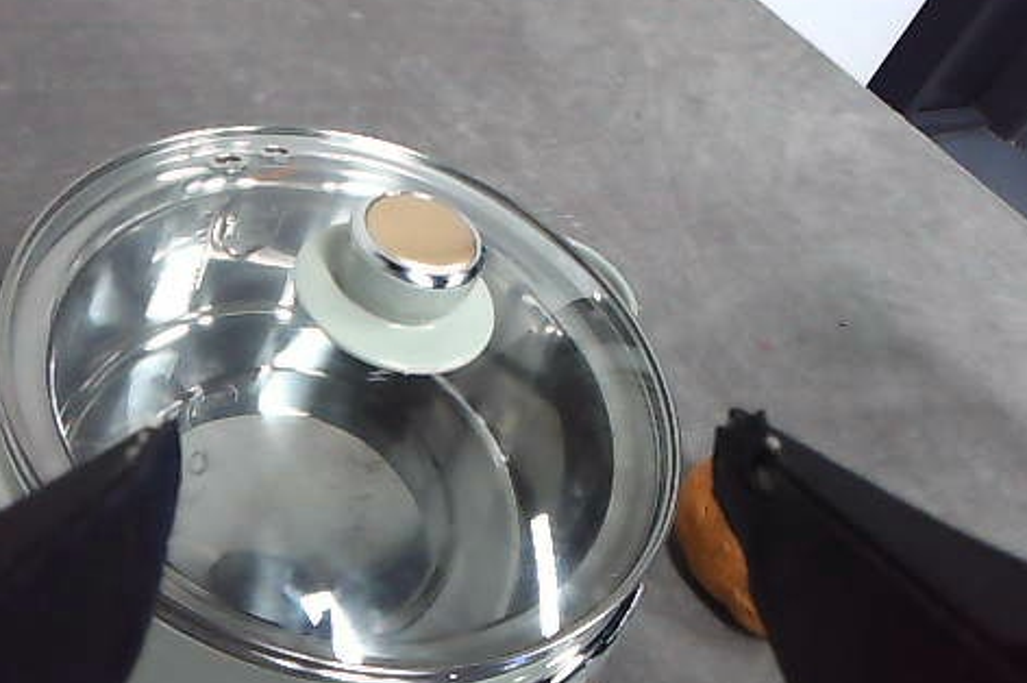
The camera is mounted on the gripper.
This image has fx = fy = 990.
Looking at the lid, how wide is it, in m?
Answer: 0.229
